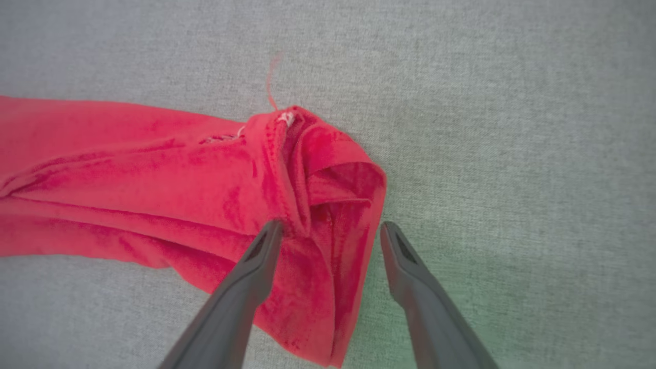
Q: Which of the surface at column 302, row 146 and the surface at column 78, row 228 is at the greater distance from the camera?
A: the surface at column 78, row 228
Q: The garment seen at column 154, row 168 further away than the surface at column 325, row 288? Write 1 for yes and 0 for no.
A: 1
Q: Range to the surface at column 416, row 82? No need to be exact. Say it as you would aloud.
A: fourteen centimetres
